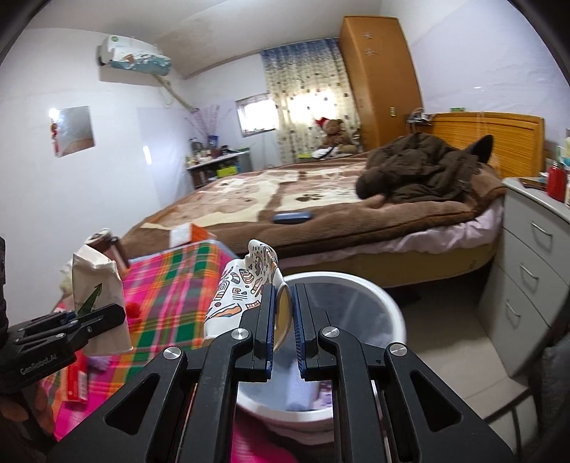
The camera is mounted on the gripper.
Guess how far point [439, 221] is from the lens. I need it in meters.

approximately 0.537 m

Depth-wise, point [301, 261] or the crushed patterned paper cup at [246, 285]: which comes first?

the crushed patterned paper cup at [246, 285]

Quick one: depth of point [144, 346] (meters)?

approximately 0.258 m

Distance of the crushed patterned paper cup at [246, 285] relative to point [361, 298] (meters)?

approximately 0.217 m

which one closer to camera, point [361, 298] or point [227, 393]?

point [227, 393]

